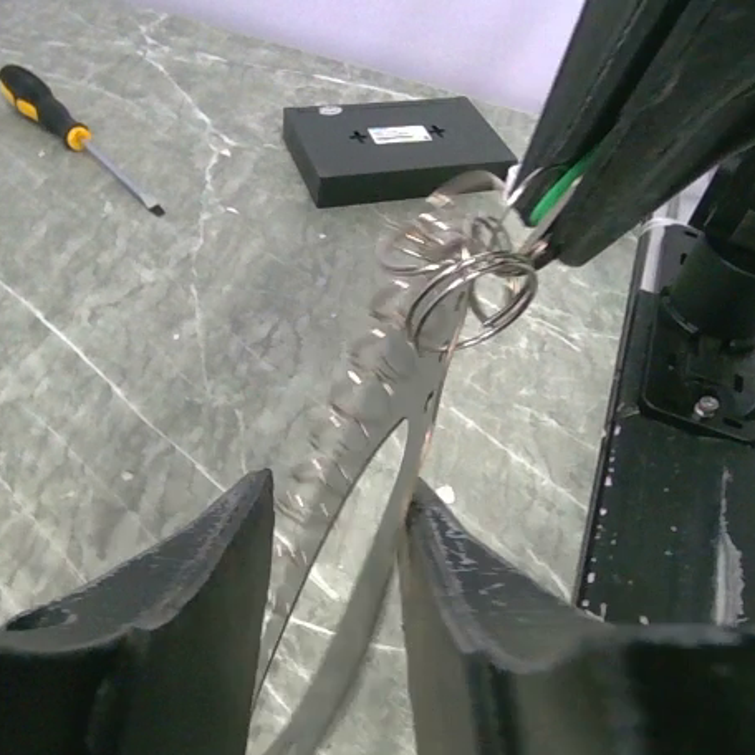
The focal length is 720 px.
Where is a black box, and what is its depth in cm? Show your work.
Location: (383, 149)
Edges: (293, 158), (506, 144)
Size in the image = √((506 - 293)² + (158 - 144)²) = 213 px
Actual size ≈ 16.6 cm
Distance = focal length · actual size / size in the image = 720 · 16.6 / 213 = 56.1 cm
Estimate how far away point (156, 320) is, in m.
0.427
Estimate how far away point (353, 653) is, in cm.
31.0
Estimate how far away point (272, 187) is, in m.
0.526
